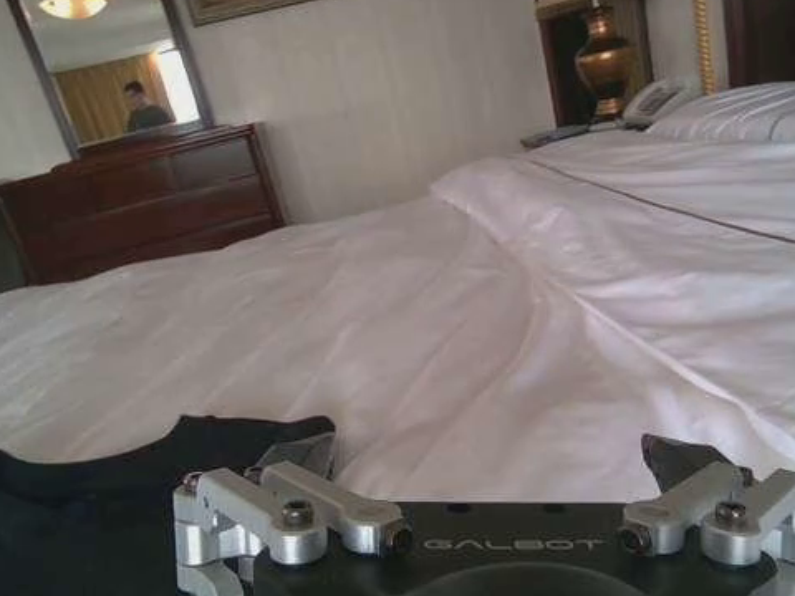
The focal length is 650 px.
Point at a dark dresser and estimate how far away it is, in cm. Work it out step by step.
Pixel: (174, 194)
Edges: (11, 231), (266, 175)
Span in the image = √((266 - 11)² + (231 - 175)²) = 261 px
Physical span ≈ 112.9 cm
Distance from the camera = focal length · physical span / span in the image = 650 · 112.9 / 261 = 281.2 cm
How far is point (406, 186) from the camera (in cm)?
358.8
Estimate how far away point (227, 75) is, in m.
3.25
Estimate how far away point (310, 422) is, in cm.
55.0
